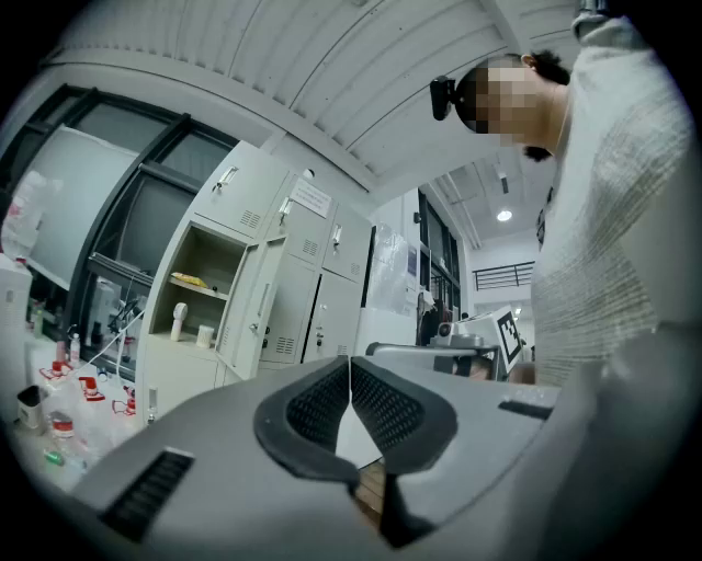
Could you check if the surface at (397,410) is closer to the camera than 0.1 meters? yes
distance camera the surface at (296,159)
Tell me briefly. Relative to the camera, the surface at (296,159) sits at a depth of 126.9 centimeters.
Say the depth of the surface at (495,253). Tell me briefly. In this image, the depth of the surface at (495,253) is roughly 463.7 centimeters.
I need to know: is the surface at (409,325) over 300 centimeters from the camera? no
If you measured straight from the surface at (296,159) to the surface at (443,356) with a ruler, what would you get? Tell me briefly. The 3D distance between the surface at (296,159) and the surface at (443,356) comes to 172.4 centimeters.
